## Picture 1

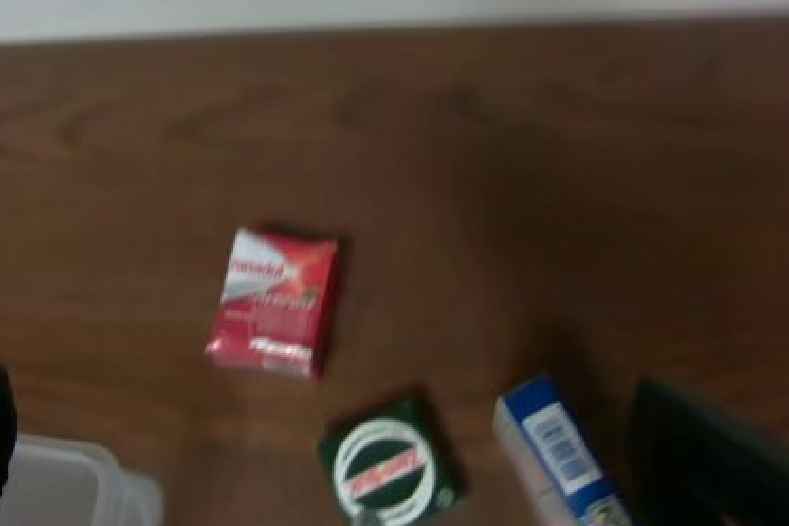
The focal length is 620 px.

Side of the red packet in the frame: left.
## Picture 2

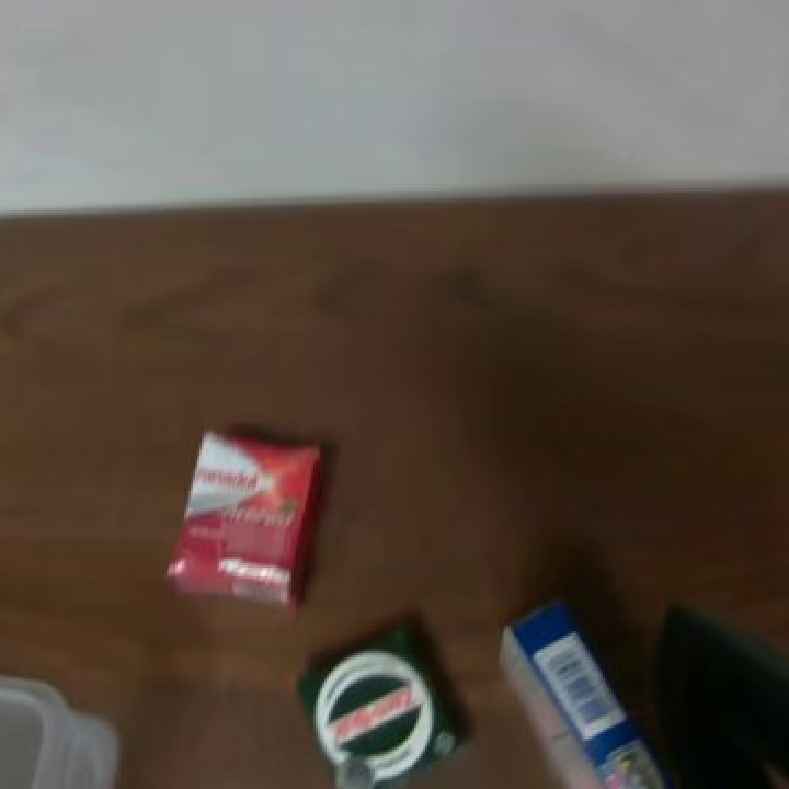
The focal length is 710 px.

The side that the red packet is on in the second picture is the left.
